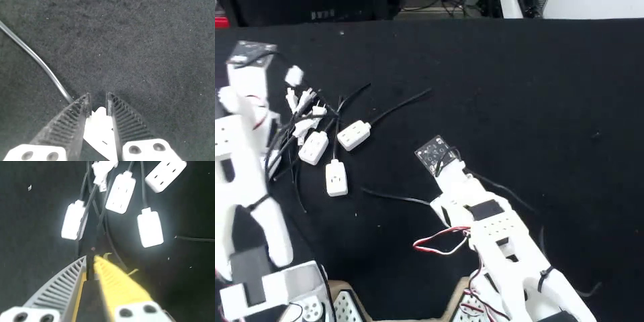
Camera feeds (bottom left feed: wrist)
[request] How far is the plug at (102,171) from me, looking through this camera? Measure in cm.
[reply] about 21.3 cm
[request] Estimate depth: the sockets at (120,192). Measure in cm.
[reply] about 22.2 cm
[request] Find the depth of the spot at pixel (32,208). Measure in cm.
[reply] about 24.3 cm
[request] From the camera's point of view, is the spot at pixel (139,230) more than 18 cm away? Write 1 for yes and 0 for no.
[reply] 1
